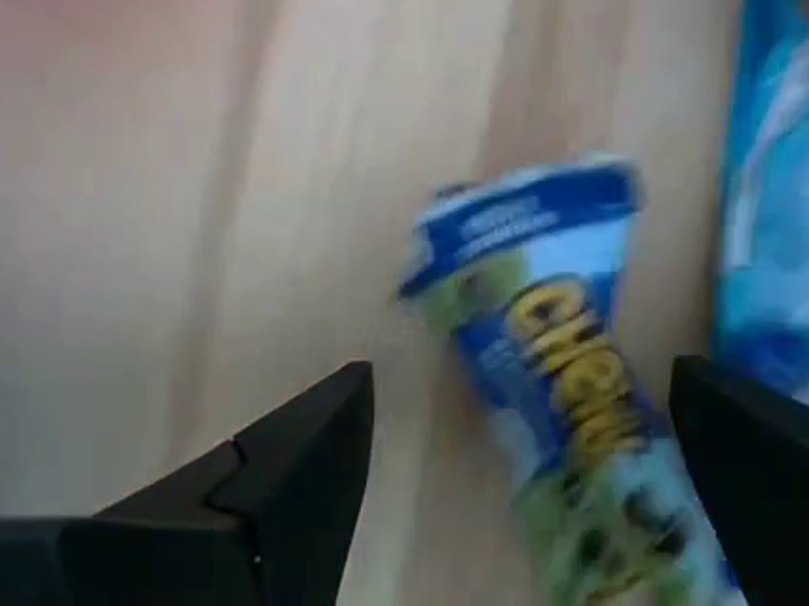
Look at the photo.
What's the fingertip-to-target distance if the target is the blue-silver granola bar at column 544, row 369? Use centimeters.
1.2 cm
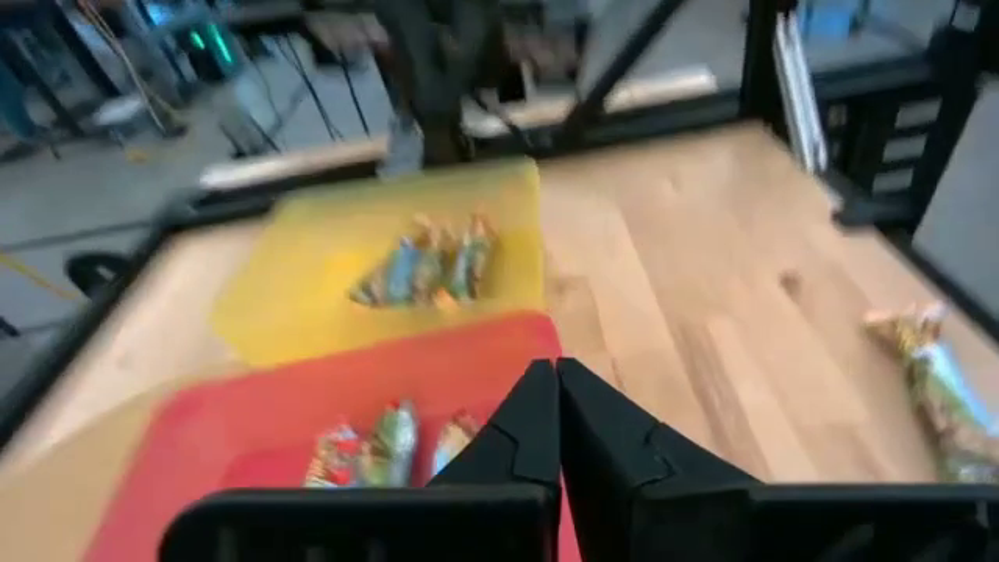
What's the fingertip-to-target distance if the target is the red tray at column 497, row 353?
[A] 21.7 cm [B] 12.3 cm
[A]
